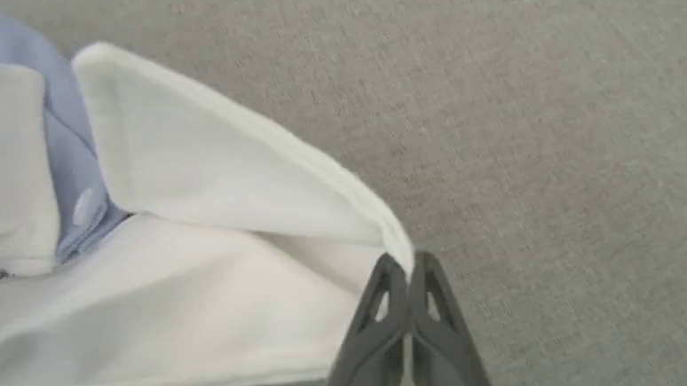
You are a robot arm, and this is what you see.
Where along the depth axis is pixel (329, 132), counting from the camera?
Roughly 0.188 m from the viewpoint.
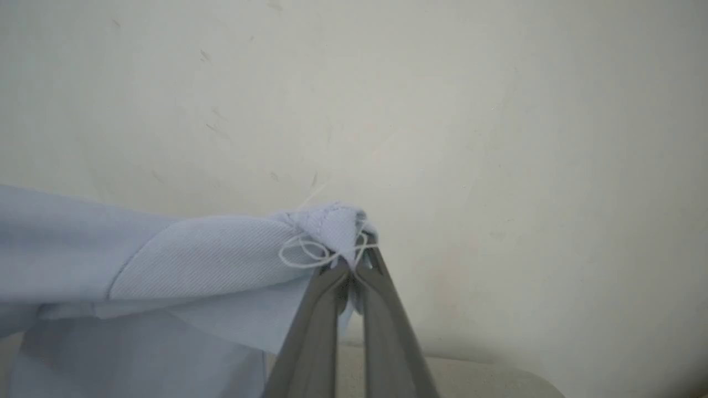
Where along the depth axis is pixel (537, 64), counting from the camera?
Roughly 0.311 m from the viewpoint.
